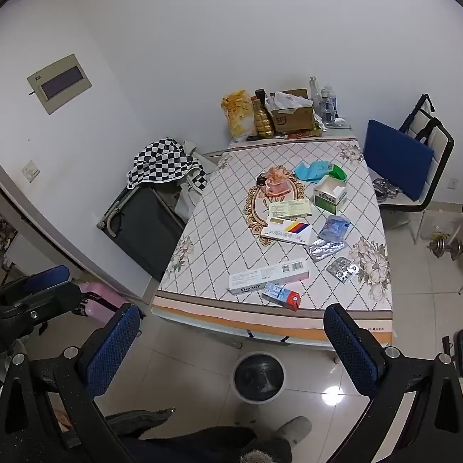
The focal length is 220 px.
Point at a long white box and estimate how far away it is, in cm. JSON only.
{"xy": [267, 277], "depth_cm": 55.2}
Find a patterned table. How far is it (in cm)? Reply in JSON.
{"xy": [205, 249], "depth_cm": 72.8}
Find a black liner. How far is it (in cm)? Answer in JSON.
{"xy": [259, 376], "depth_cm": 96.8}
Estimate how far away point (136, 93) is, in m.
1.144
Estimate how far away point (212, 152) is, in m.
1.482
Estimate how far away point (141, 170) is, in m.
1.308
